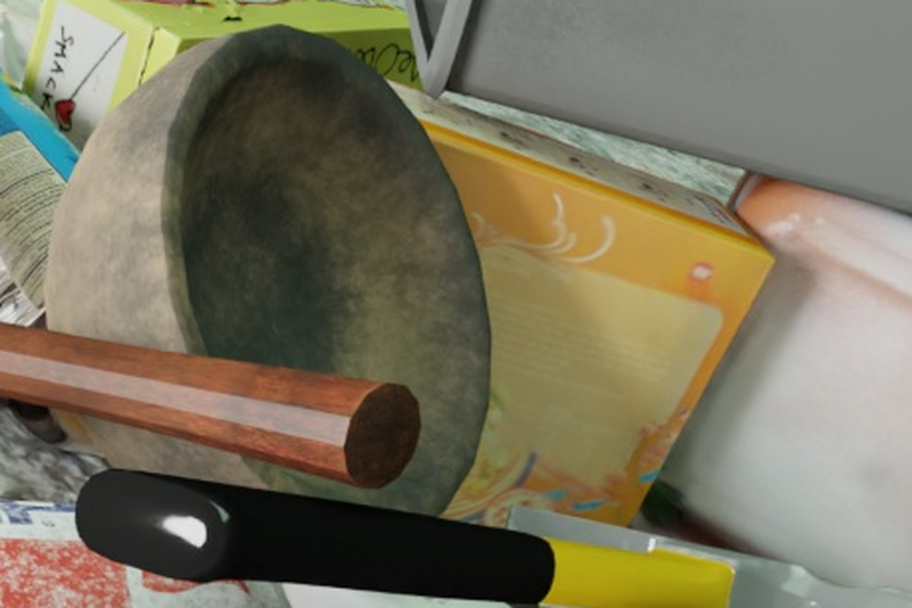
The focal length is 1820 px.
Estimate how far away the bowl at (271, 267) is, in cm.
56.9
